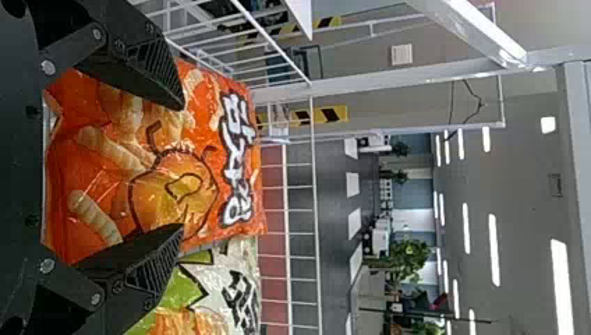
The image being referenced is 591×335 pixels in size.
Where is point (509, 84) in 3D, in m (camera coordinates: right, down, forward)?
(1.232, -0.471, 1.722)

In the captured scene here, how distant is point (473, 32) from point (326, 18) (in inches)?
83.08

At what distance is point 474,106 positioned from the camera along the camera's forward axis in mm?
1764

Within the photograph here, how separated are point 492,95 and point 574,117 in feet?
5.71

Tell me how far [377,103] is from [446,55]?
494 millimetres

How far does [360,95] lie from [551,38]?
42.25 inches

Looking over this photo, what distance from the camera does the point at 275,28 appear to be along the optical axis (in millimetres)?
2126

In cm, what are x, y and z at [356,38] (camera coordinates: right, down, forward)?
(40.4, -85.3, 200.8)

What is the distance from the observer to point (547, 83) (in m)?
1.66

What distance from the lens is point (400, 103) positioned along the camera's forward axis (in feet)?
6.18

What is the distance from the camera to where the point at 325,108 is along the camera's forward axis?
2.03 metres

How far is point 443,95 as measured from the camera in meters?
1.81

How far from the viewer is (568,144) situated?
280mm

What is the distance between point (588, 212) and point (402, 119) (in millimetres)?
1697

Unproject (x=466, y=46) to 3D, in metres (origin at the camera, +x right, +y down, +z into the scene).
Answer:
(1.018, -0.713, 1.786)

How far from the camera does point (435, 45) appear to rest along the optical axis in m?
1.84

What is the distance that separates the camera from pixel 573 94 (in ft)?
0.90

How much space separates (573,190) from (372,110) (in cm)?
172.4
